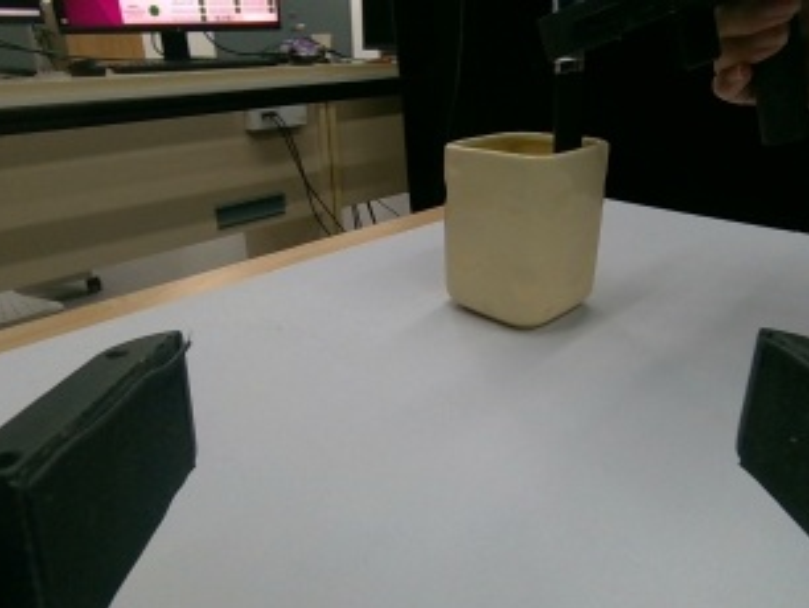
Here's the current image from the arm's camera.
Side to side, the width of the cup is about 9.5 centimetres.
